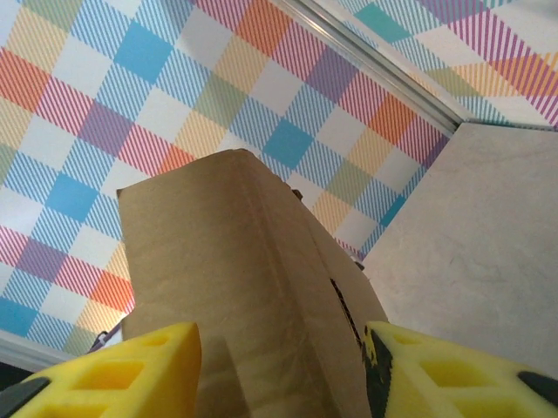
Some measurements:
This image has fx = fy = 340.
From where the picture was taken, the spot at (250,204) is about 13cm away.
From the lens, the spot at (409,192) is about 85cm away.
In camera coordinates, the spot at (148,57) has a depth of 68cm.
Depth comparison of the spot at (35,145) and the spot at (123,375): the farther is the spot at (35,145).
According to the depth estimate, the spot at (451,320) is 53cm from the camera.
